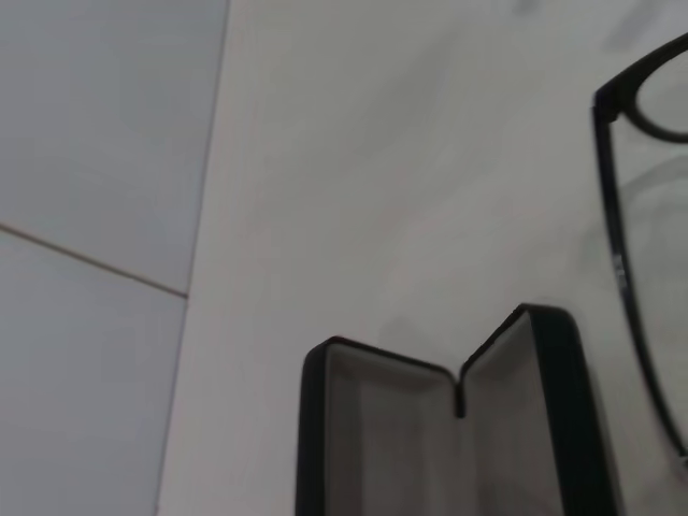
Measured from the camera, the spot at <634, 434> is 21.3 cm away.
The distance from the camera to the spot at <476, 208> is 29.2 cm.
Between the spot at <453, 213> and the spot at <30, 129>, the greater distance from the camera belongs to the spot at <30, 129>.
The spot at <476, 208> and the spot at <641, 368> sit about 10.3 cm from each other.
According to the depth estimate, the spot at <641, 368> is 21.5 cm from the camera.
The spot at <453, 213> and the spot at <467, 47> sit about 9.5 cm from each other.
